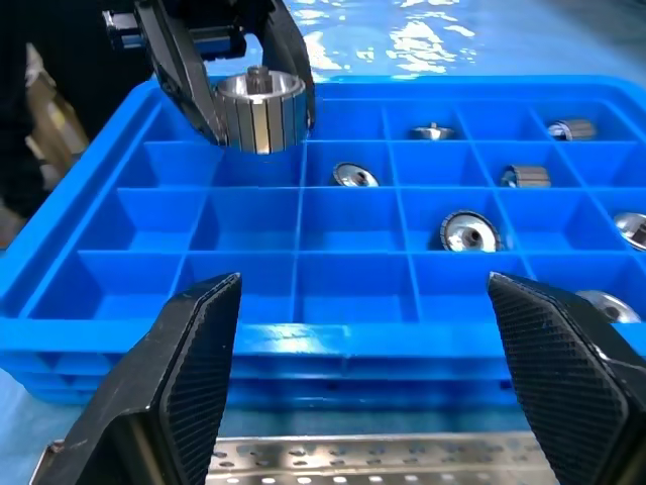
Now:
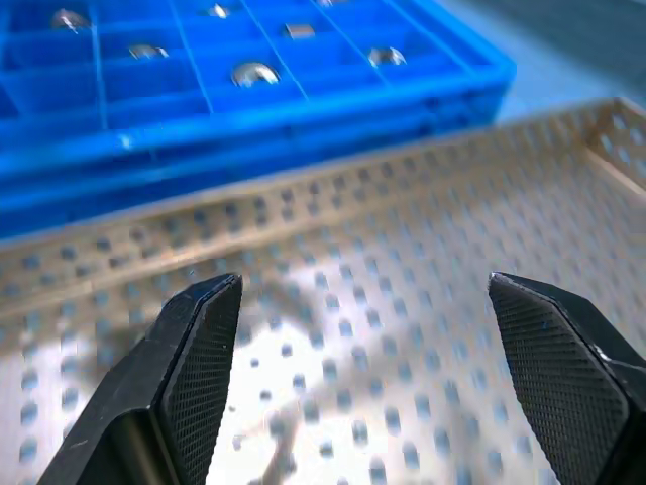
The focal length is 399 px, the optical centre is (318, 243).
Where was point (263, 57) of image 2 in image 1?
[481, 206]
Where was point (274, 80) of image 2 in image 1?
[492, 244]
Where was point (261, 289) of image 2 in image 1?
out of view
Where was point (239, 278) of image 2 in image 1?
on the gripper
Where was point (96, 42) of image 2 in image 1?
[304, 160]
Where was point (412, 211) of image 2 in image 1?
out of view
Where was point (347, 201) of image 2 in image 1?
hidden
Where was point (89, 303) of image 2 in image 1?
out of view
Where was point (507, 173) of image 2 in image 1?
out of view
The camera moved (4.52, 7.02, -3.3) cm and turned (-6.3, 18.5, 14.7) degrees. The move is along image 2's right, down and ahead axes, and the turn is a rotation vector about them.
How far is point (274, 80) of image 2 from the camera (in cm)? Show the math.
Match in image 1: (492, 244)
Lens distortion: small
Corrected for the turn = (492, 244) rotated by (6.3, -18.5, -14.7) degrees = (345, 176)
Disparity in y = 176 − 80 = 96 px
Pixels from centre = 176 − 243 = -67 px
Depth = (focal length × move down − pixels from centre × move ahead) ÷ disparity = (399 × 7.02 − (-67) × (-3.3)) ÷ 96 = (2800.98 − 221.1) ÷ 96 = 2579.88 ÷ 96 = 26.9 cm
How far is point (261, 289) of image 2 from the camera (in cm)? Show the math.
Match in image 1: out of view, so can't triangulate
Depth by eye ≈ 19.7 cm
